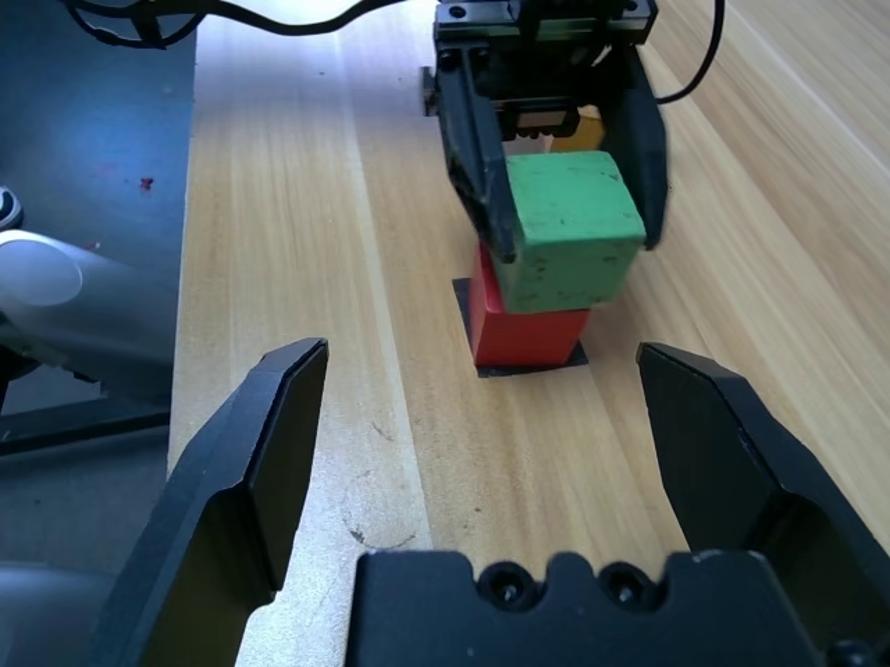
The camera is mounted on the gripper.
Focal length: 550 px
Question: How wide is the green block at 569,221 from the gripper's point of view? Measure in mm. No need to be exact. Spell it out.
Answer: Thirty-nine millimetres.

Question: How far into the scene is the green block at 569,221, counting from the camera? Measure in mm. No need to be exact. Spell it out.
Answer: One hundred sixty-eight millimetres.

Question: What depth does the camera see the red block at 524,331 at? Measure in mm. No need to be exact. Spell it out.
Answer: Two hundred five millimetres.

